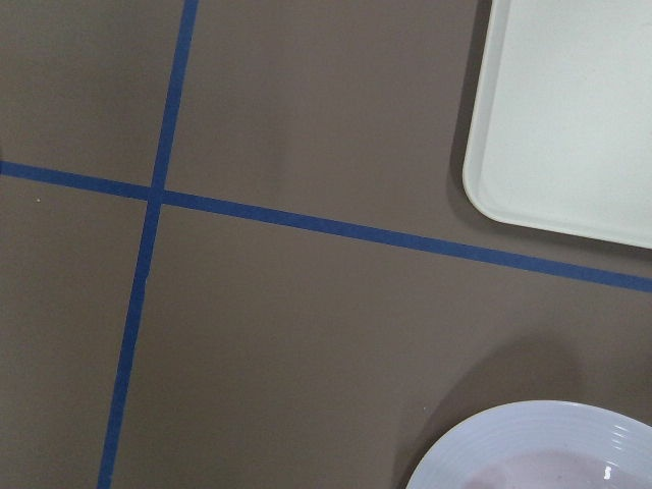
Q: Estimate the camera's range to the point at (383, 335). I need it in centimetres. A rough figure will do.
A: about 34 centimetres
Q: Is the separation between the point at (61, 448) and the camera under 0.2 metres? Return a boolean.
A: false
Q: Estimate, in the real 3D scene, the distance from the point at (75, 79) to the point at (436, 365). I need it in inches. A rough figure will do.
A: about 13 inches
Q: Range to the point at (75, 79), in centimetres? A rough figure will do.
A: about 34 centimetres
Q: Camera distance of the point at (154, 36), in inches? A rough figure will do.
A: about 13 inches
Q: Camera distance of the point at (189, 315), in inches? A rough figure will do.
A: about 13 inches
